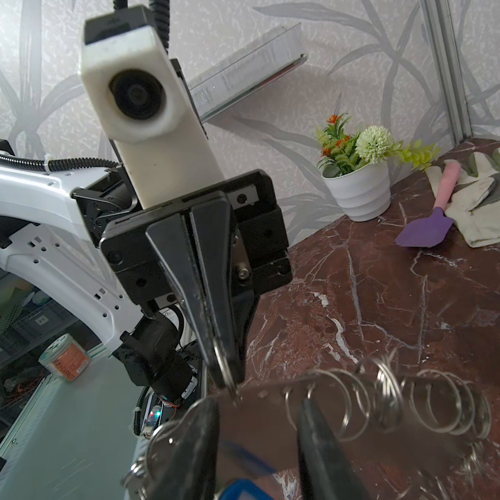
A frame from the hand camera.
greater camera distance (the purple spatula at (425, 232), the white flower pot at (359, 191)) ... The white flower pot
